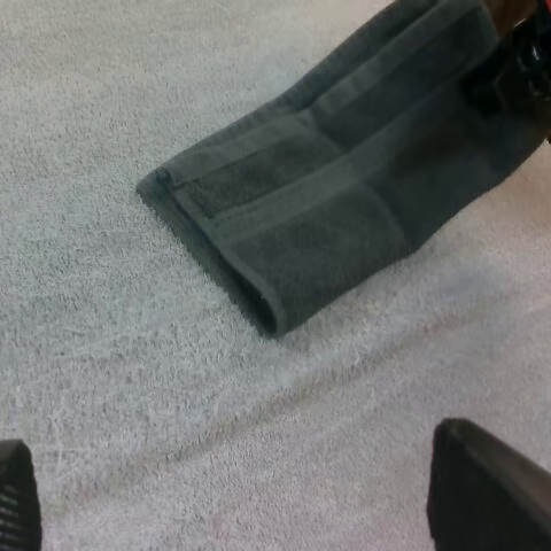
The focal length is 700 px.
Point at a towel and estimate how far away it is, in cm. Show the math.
Location: (323, 188)
Edge pixels: (301, 82), (417, 248)
Size in the image = √((417 - 301)² + (248 - 82)²) = 203 px
Physical size ≈ 14.6 cm
Depth = focal length × physical size / size in the image = 700 × 14.6 / 203 = 50.3 cm
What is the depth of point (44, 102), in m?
0.47
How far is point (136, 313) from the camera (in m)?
0.41
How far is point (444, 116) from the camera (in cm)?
44.7
